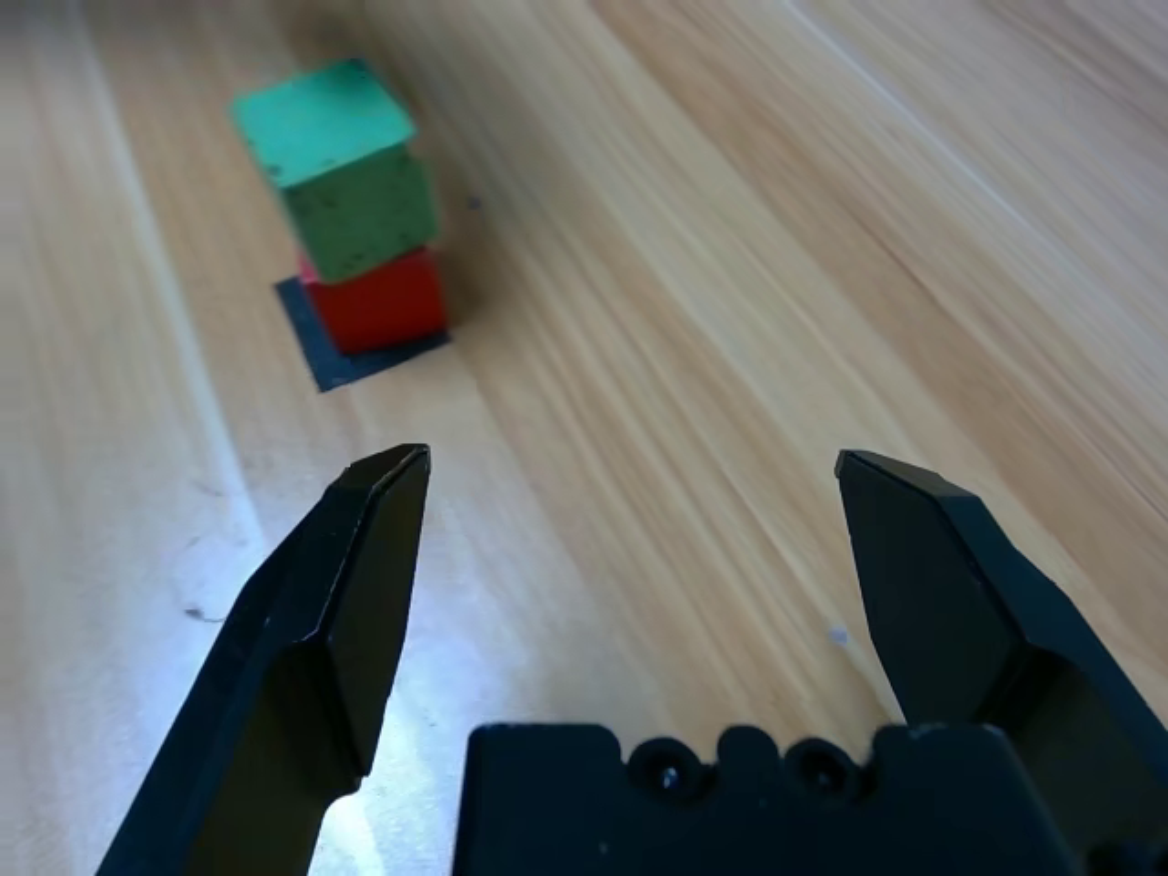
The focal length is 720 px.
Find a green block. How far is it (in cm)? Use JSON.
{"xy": [325, 135], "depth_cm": 18.9}
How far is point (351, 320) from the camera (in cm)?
23.2
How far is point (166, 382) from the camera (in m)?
0.243
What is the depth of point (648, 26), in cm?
33.5
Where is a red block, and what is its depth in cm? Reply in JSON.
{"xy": [391, 305], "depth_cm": 23.3}
